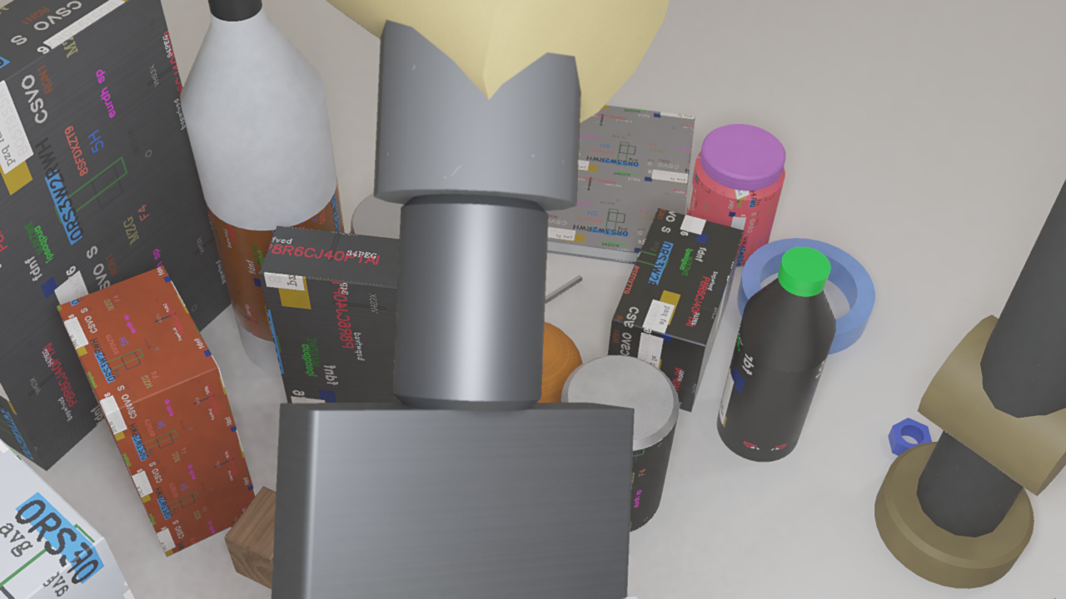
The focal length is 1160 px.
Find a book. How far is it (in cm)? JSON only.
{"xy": [623, 182], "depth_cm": 99.5}
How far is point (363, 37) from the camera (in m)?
1.145
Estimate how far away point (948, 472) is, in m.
0.724
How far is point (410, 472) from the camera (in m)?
0.305
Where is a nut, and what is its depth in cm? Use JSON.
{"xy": [908, 430], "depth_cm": 84.1}
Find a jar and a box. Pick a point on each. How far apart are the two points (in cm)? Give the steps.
Jar: at (739, 183), depth ≈ 87.9 cm
Box: at (677, 299), depth ≈ 82.3 cm
Difference across the image ≈ 10.3 cm
Depth difference = 87.9 - 82.3 = 5.6 cm
Distance = √(difference across the image² + depth difference²) = √(10.3² + 5.6²) = 11.7 cm
